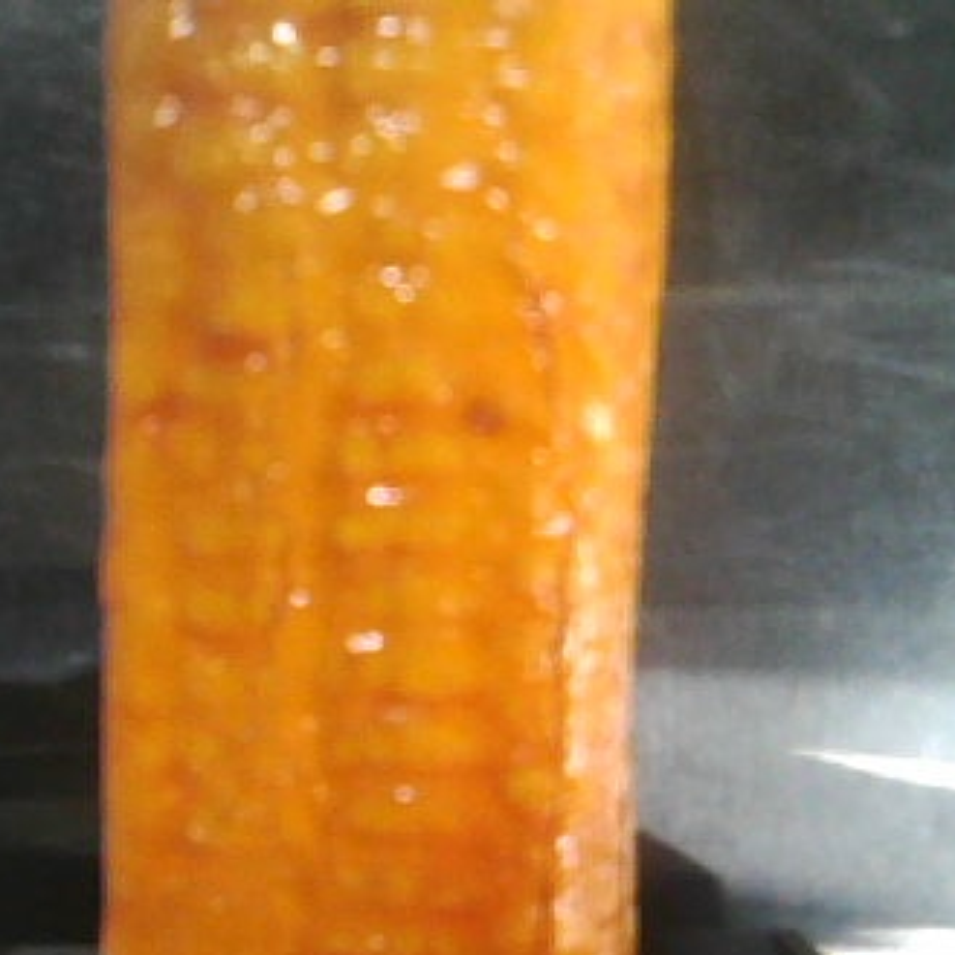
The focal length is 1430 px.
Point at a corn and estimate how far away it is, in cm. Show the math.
Pixel: (390, 210)
Endpoints: (109, 693), (628, 698)
Apparent size = sqrt((628 - 109)^2 + (698 - 693)^2) = 519 px
Physical size: about 3.4 cm
Distance = focal length * physical size / apparent size = 1430 * 3.4 / 519 = 9.4 cm
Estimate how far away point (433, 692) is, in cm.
8.8
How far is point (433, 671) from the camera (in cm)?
8.8
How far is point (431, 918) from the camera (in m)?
0.089
